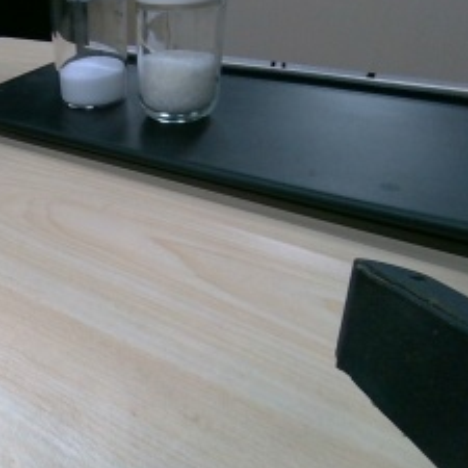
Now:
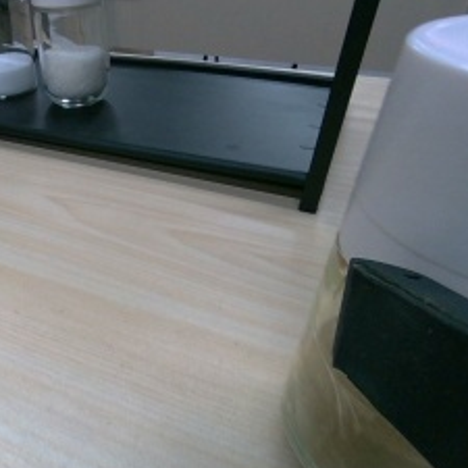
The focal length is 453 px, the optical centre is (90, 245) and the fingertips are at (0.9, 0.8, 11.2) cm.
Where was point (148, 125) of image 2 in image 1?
[271, 151]
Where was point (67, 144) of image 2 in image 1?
[169, 170]
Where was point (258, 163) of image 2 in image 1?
[433, 212]
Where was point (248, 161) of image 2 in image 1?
[417, 208]
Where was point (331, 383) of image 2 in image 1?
out of view
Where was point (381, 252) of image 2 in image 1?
out of view
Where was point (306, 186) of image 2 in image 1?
out of view
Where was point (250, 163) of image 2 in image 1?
[422, 211]
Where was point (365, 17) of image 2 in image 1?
out of view
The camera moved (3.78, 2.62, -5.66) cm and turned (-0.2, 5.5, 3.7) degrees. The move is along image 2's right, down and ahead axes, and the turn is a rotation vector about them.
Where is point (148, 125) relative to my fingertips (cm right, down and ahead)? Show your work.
Match in image 1: (271, 151)
Lens distortion: small
With the camera's turn undone = (271, 151) rotated by (0.2, -5.5, -3.7) degrees = (216, 143)
Disparity in x = 216 - 148 = 68 px
Pixels from centre = 216 - 90 = 126 px
Depth = (focal length · move right - pixels from centre · move ahead) / disparity = (453 · 3.78 - 126 · (-5.66)) / 68 = (1712.34 - (-713.16)) / 68 = 2425.5 / 68 = 35.7 cm
Right of the camera = (x - centre x) · depth / focal length = (148 - 90) · 35.7 / 453 = 4.6 cm
Down from the camera = (y - centre y) · depth / focal length = (125 - 245) · 35.7 / 453 = -9.5 cm
From the fingertips = (right, down, depth) - fingertips = (4.6, -9.5, 35.7) - (0.9, 0.8, 11.2) = (3.7, -10.3, 24.5) cm
Would closing now pinch that exact spot? no
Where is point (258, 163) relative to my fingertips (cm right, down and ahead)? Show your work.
Match in image 1: (433, 212)
Lens distortion: small
With the camera's turn undone = (433, 212) rotated by (0.2, -5.5, -3.7) degrees = (367, 193)
Disparity in x = 367 - 258 = 109 px
Pixels from centre = 367 - 90 = 277 px
Depth = (focal length · move right - pixels from centre · move ahead) / disparity = (453 · 3.78 - 277 · (-5.66)) / 109 = (1712.34 - (-1567.82)) / 109 = 3280.16 / 109 = 30.1 cm
Right of the camera = (x - centre x) · depth / focal length = (258 - 90) · 30.1 / 453 = 11.2 cm
Down from the camera = (y - centre y) · depth / focal length = (163 - 245) · 30.1 / 453 = -5.4 cm
From the fingertips = (right, down, depth) - fingertips = (11.2, -5.4, 30.1) - (0.9, 0.8, 11.2) = (10.3, -6.2, 18.9) cm
Would closing now pinch that exact spot? no
